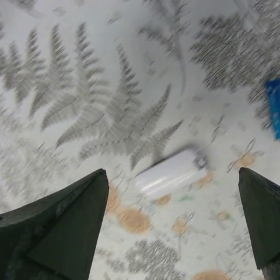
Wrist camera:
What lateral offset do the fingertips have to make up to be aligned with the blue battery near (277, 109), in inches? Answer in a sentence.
The off-center distance of the blue battery near (277, 109) from the gripper centerline is 2.7 inches to the right.
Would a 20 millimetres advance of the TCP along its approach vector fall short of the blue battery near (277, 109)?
Yep
